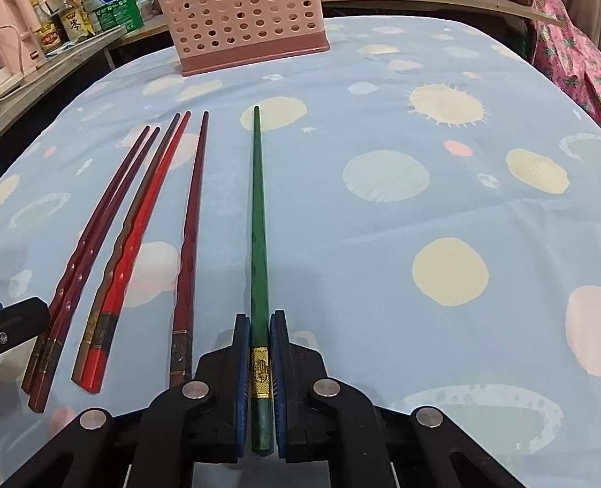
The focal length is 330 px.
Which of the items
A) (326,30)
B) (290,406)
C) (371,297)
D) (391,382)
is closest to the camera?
(290,406)

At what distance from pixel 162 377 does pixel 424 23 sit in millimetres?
563

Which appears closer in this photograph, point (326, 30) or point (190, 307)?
point (190, 307)

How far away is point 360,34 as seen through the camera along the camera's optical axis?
1.238 ft

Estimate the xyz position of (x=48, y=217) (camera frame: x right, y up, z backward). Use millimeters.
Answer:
(-195, 21, -205)

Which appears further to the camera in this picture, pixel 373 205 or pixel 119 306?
pixel 373 205

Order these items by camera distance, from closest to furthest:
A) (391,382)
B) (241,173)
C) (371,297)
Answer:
(391,382)
(371,297)
(241,173)

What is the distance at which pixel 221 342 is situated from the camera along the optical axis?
0.417 feet

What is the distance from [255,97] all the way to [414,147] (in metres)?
0.149

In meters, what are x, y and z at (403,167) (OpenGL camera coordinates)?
(0.060, 0.044, -0.182)

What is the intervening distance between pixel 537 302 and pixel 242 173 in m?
0.176

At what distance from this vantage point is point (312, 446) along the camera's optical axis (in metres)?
0.062

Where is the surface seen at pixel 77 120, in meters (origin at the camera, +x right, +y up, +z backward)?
(-0.286, 0.165, -0.340)

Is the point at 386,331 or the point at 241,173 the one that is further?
the point at 241,173

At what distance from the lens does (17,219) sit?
21.4 centimetres

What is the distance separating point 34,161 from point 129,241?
261 millimetres

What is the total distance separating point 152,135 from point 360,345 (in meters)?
0.236

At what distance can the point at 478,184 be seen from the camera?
0.547ft

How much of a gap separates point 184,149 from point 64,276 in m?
0.127

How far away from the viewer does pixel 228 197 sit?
0.608ft

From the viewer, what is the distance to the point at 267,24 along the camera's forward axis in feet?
1.030

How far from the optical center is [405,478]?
59mm

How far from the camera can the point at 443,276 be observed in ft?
0.440
